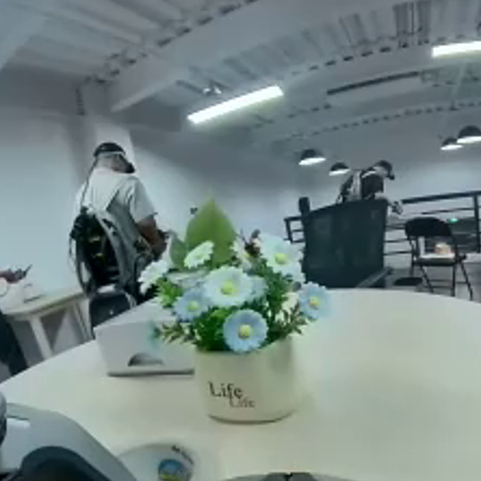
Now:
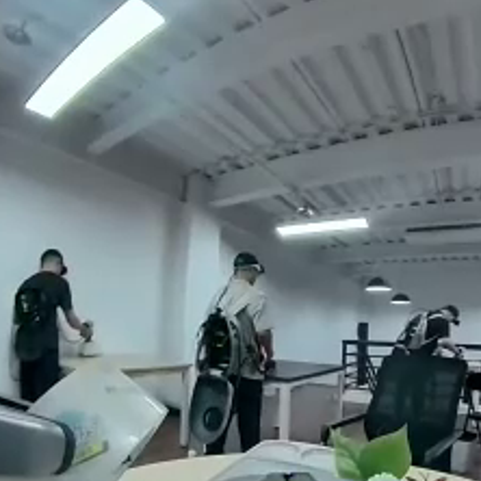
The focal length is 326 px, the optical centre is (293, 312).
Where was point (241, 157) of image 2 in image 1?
[130, 50]
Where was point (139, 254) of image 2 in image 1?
[49, 183]
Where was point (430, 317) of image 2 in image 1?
[363, 176]
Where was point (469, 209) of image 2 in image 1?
[388, 60]
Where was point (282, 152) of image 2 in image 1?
[173, 34]
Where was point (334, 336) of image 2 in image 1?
[276, 216]
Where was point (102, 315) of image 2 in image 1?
[34, 255]
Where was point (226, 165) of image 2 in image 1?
[117, 64]
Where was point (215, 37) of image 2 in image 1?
out of view
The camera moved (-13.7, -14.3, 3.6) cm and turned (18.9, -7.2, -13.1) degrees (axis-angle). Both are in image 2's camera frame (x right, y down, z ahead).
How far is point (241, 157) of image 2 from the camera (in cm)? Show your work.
Same point in image 1: (130, 50)
Lens distortion: too large to triangulate
Depth by eye ≈ 331.6 cm
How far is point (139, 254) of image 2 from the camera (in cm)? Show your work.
Same point in image 1: (49, 183)
Lens distortion: too large to triangulate
Depth by eye ≈ 322.2 cm
